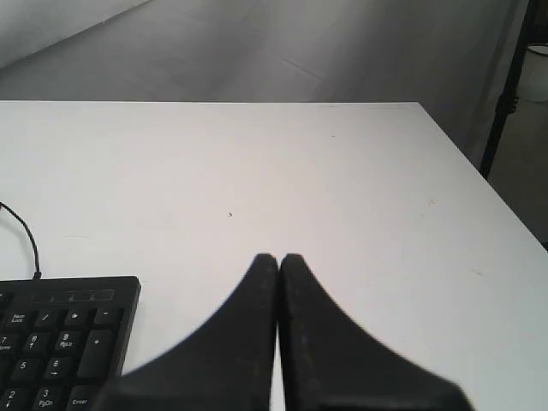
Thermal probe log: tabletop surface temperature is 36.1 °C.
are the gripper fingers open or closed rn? closed, or nearly so
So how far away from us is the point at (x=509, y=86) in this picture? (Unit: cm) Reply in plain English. The point at (x=509, y=86) appears at a camera distance of 93.6 centimeters.
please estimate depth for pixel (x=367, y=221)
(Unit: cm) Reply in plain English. The range from the camera to pixel (x=367, y=221) is 43.8 centimeters.
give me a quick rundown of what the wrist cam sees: A mostly bare white tabletop with part of a black keyboard and its cable at the lower left. Dark gripper fingers come in from the bottom, and there's a grey backdrop behind the table. A black pole and part of a pale object show at the upper right.
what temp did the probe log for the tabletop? The tabletop surface was logged at 36.1 °C.
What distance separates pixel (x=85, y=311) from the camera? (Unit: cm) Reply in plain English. The range from the camera to pixel (x=85, y=311) is 30.1 centimeters.
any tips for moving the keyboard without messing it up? Hold it by the edges of its frame, keep off the keys, and don't tug on the cable.
